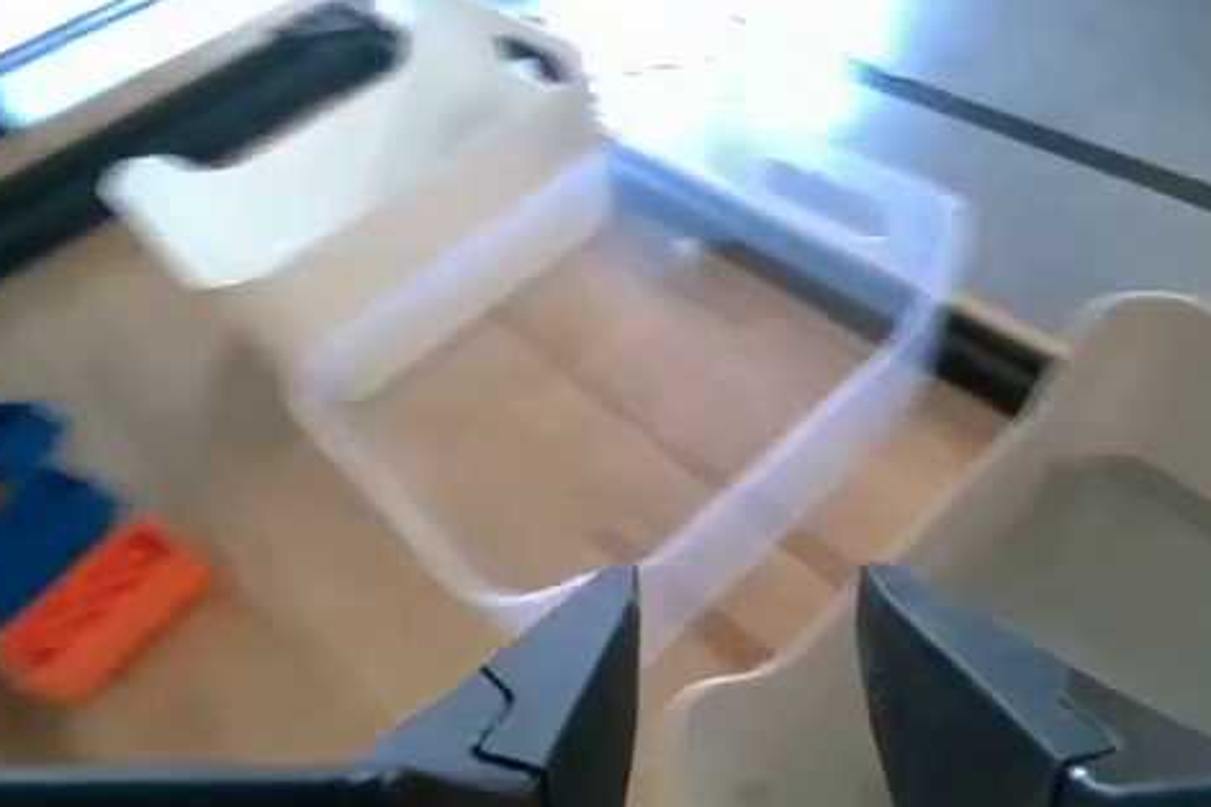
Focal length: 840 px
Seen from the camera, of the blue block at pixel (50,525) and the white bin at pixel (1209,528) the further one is the blue block.
